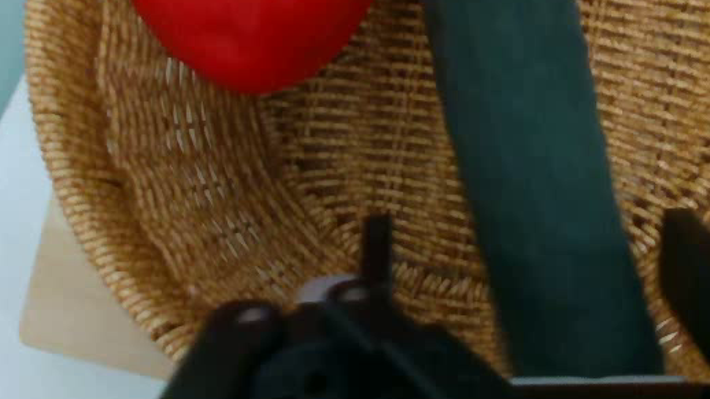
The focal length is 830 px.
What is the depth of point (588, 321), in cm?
18.0
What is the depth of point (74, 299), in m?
0.300
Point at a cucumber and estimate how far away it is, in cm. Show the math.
Location: (516, 100)
Edge pixels: (446, 120), (593, 85)
Size in pixels = √((593 - 446)² + (120 - 85)²) = 151 px
Physical size ≈ 3.4 cm
Distance = focal length × physical size / size in pixels = 830 × 3.4 / 151 = 18.7 cm
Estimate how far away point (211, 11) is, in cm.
23.4
